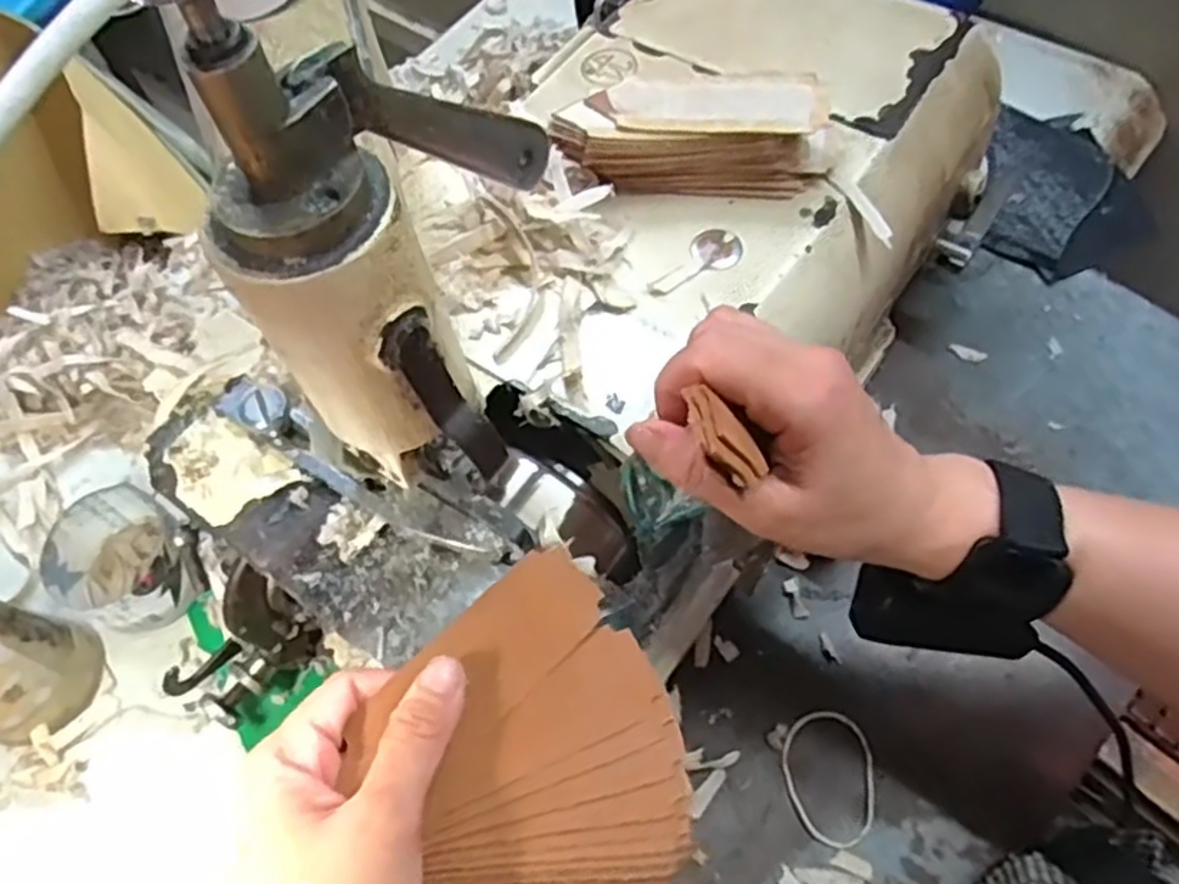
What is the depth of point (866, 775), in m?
0.412
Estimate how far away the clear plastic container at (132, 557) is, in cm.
46.8
